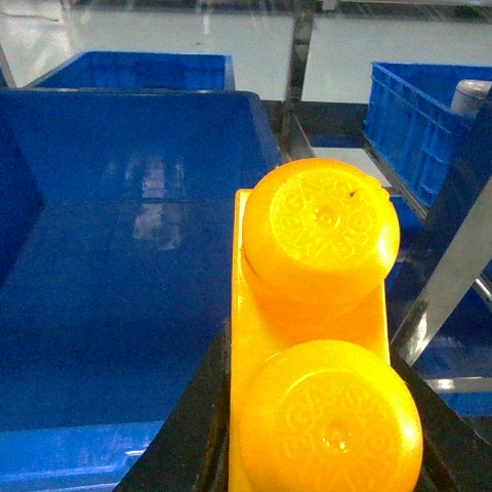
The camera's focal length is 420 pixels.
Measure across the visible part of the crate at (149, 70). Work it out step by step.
Actual size ≈ 33.9 cm
Endpoints: (52, 69), (233, 71)
Apparent size = √((233 − 52)² + (71 − 69)²) = 181 px
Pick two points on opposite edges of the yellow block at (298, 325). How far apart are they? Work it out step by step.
Actual size ≈ 2.7 cm
Endpoints: (232, 325), (385, 325)
Apparent size = 385 − 232 = 153 px
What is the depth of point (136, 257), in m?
0.551
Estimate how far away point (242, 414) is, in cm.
6.5
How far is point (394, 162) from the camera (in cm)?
86.3
